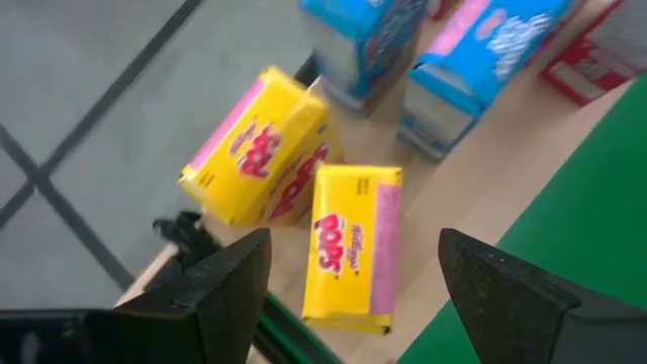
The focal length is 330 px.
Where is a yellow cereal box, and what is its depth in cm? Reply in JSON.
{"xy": [349, 302], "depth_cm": 13.6}
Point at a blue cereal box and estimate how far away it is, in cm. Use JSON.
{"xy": [495, 31], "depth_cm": 14.4}
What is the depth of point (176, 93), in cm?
141.2
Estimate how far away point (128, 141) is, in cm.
141.7
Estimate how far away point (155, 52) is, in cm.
145.8
